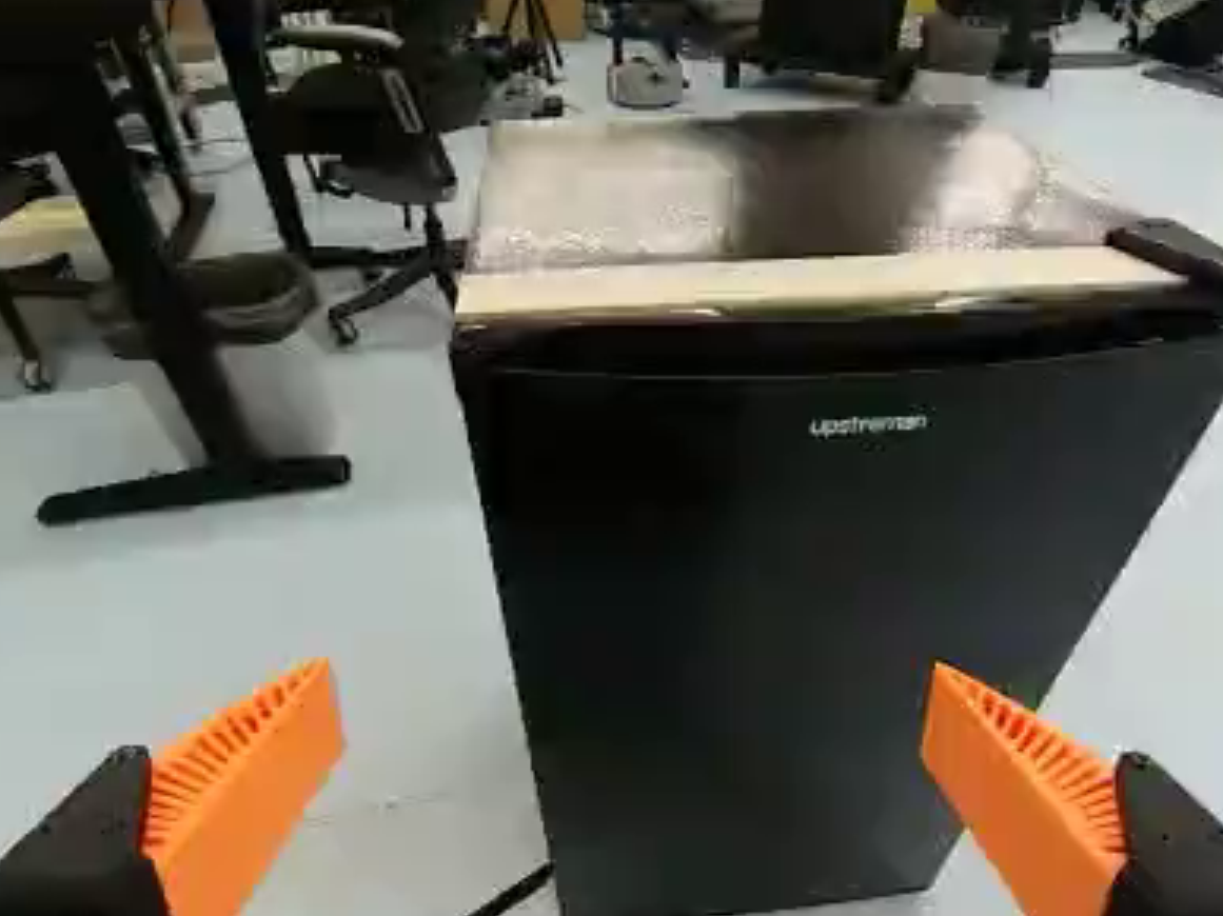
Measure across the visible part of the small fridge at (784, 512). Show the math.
Real span: about 45.6 cm
Edges: (489, 527), (1168, 494)
Span in pixels = sqrt((1168 - 489)^2 + (527 - 494)^2) = 680 px
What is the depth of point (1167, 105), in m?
3.710
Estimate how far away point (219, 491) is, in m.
1.473
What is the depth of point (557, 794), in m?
0.690
